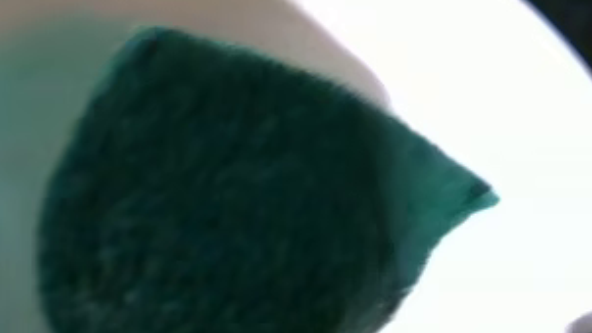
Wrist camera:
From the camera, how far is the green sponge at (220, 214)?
11.7 centimeters

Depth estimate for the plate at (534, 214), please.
14.2 centimeters

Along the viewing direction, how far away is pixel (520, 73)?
13.9 centimeters

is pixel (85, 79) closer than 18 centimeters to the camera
Yes

